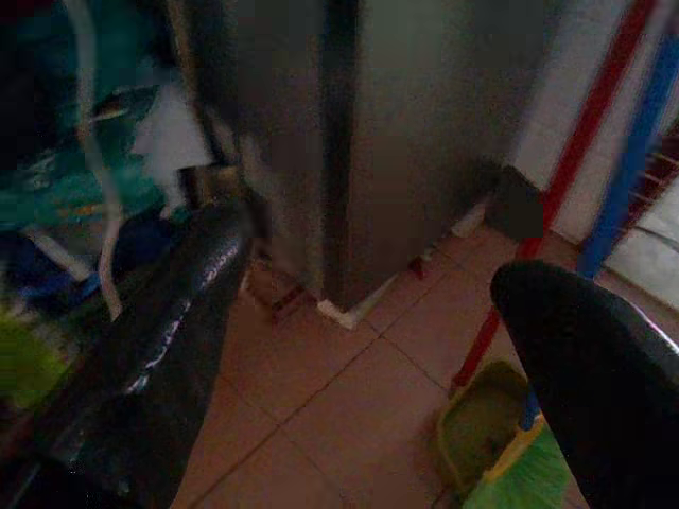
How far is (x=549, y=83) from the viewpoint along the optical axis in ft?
3.176

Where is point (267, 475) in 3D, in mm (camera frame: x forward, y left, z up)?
(781, 136, -406)

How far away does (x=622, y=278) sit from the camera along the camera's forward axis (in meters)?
1.085

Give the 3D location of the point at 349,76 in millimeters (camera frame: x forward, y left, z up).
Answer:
(493, -8, 203)

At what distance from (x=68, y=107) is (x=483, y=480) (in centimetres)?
82.9

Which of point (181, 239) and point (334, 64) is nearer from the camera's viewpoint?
point (181, 239)

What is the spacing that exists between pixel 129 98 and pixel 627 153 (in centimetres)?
62.1

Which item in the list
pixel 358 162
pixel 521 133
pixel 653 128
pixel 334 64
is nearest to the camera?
pixel 653 128

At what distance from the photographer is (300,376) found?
892 mm

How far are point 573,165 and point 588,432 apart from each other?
1.339ft

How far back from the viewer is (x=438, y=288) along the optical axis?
103.9 centimetres

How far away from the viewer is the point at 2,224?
0.502m

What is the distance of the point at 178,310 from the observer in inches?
2.59

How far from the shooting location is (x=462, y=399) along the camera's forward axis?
800 millimetres

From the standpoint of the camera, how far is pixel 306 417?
84.5 cm

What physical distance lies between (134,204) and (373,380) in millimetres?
581

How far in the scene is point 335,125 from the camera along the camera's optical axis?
557 mm

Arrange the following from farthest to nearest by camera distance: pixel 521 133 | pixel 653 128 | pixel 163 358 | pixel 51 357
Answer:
pixel 521 133 → pixel 51 357 → pixel 653 128 → pixel 163 358

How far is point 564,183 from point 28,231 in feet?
2.260

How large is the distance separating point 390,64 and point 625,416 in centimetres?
52.5

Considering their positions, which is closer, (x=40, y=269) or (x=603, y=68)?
(x=603, y=68)

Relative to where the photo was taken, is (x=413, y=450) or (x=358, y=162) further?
(x=413, y=450)

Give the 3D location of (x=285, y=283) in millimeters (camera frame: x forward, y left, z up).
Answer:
(972, 128, -68)
